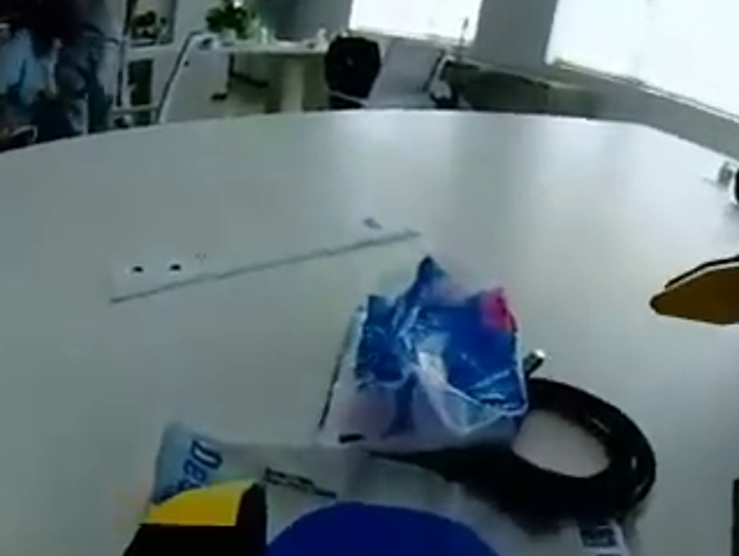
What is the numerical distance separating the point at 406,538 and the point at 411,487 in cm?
2.9

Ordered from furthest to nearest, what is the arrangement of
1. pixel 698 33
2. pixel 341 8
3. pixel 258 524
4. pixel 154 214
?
pixel 341 8 > pixel 698 33 > pixel 154 214 > pixel 258 524

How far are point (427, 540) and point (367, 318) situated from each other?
0.530ft

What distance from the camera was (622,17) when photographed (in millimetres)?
2117

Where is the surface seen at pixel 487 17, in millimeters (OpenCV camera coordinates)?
(705, -1744, 2874)

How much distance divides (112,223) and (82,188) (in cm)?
14.2

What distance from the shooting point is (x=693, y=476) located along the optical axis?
214mm

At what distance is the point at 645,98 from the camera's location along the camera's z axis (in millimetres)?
2080

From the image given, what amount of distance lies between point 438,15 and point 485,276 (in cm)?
354.6

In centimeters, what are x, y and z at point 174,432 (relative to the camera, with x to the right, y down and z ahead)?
(-9.1, 6.7, 20.3)

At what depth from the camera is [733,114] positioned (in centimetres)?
172.5

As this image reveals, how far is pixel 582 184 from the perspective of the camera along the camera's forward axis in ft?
2.327

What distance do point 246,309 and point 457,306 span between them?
14.9 cm

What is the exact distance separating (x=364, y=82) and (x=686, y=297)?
2.335 meters

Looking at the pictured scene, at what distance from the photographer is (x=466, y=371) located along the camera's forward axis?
0.251 metres

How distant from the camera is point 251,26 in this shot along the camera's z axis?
3.140 meters

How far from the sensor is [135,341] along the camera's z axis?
0.981 ft

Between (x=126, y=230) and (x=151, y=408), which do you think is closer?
(x=151, y=408)

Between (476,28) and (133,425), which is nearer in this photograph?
(133,425)

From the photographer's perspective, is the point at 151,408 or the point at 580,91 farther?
the point at 580,91

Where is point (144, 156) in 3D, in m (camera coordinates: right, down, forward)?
(-0.341, -0.174, 0.659)

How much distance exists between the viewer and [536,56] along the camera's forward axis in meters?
2.635

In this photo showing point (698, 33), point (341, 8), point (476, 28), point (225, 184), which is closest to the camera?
point (225, 184)
